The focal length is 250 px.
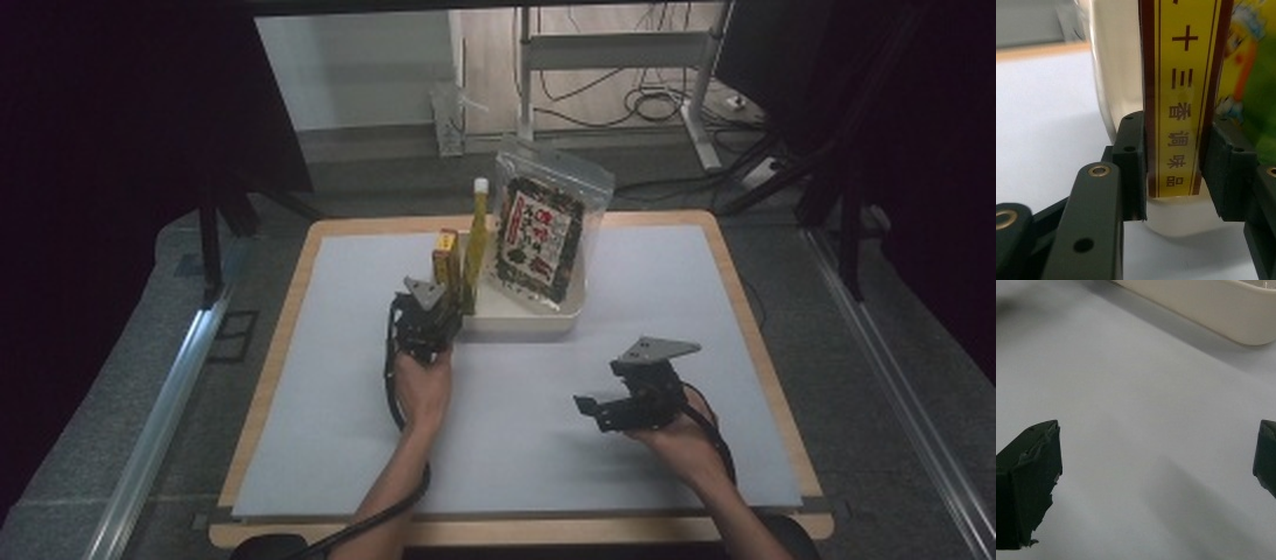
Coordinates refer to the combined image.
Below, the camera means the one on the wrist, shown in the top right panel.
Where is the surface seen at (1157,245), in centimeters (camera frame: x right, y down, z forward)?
(1.3, 6.0, 14.3)

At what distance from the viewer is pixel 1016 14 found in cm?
136.4

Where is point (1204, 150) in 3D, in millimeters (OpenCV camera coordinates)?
(26, 4, 93)

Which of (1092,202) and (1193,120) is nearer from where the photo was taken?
(1092,202)

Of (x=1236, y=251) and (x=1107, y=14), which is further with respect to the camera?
(x=1107, y=14)

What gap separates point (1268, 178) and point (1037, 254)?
0.064 metres

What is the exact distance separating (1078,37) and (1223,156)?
1.530 metres

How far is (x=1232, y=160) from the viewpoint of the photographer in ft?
0.248

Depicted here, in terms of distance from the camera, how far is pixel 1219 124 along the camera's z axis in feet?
0.295

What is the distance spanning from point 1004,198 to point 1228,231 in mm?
142

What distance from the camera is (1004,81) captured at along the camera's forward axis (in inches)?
10.30

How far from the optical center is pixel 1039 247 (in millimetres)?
65

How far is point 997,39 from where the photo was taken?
1.441 meters

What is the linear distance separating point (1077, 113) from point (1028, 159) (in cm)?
5.6

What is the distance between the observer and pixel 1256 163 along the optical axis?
7.6cm

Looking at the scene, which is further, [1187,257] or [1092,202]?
[1187,257]

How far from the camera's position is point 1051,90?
0.248 metres

